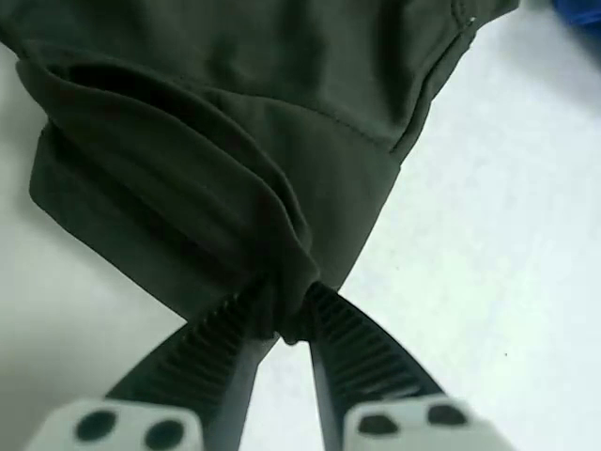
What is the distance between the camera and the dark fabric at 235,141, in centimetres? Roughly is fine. 15 centimetres
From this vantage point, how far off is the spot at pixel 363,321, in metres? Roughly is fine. 0.11 metres
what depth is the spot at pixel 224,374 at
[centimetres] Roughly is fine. 9 centimetres
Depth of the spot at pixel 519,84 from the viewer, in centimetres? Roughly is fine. 18 centimetres
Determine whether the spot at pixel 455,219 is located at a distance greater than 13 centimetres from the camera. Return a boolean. true
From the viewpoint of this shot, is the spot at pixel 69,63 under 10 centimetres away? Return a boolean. false
